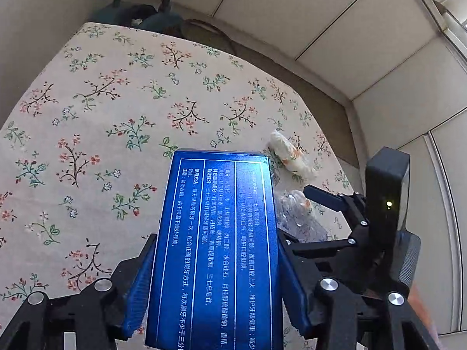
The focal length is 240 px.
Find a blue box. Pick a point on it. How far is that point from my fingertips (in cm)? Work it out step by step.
Where the fingertips would meet: at (217, 242), depth ≈ 13.1 cm
Blue box: at (214, 300), depth ≈ 9.1 cm
Forward = object depth - fingertip depth = 9.1 - 13.1 = -4.0 cm
Right of the fingertips ≈ -0.1 cm
Down from the fingertips ≈ 1.6 cm
Total distance = sqrt(forward^2 + right^2 + down^2) = sqrt((-4.0)^2 + (-0.1)^2 + 1.6^2) = 4.3 cm
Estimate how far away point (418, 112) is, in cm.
68.0
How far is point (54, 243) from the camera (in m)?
0.188
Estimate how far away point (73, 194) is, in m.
0.213
